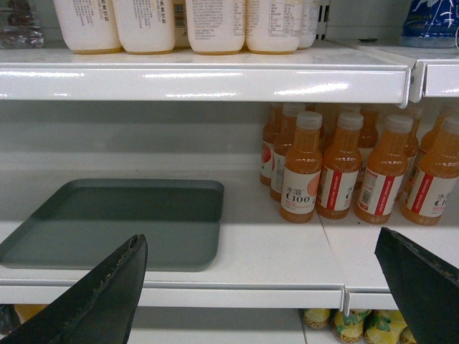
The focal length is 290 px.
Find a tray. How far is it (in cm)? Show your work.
Position in the image: (182, 236)
Edge pixels: (23, 222), (218, 226)
Size in the image = sqrt((218 - 23)^2 + (226 - 222)^2) = 195 px
Physical size: about 35.0 cm
Distance = focal length * physical size / size in the image = 290 * 35.0 / 195 = 52.1 cm
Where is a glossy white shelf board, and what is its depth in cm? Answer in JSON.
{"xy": [330, 73], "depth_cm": 26.4}
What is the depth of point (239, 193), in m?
0.605
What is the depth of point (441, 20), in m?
0.391
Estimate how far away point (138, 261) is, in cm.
9.2
